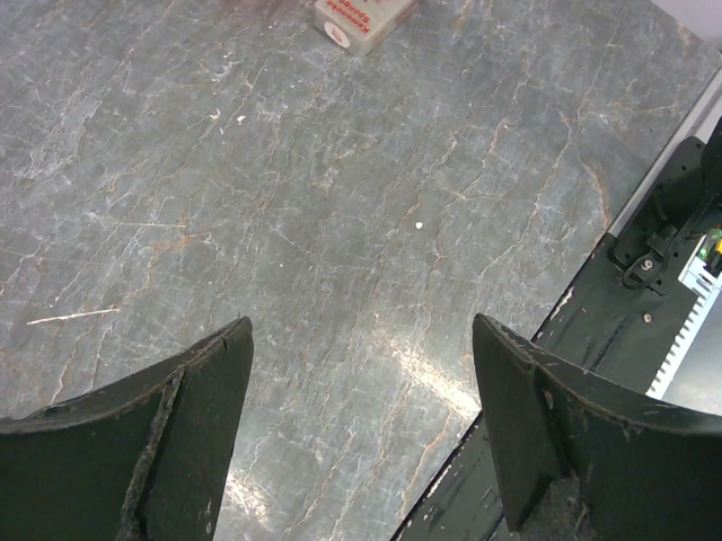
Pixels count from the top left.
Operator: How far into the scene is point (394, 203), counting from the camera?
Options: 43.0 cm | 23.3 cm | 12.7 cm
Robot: 43.0 cm
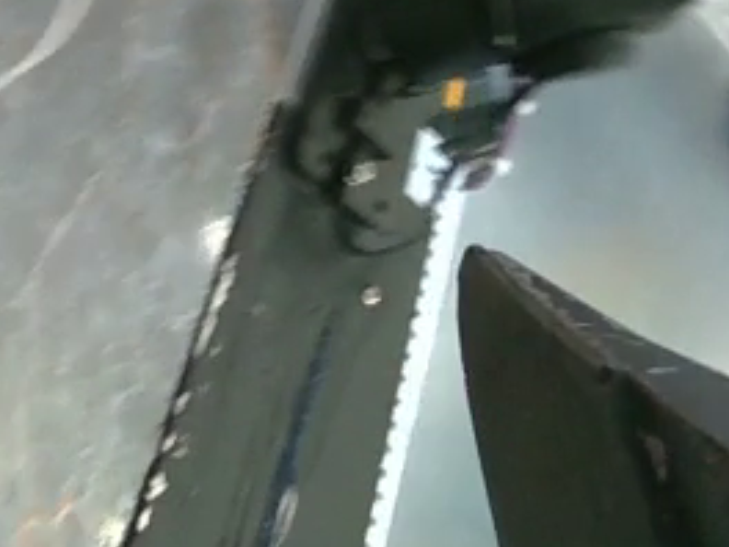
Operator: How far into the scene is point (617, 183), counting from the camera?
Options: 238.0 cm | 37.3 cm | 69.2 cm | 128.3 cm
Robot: 69.2 cm
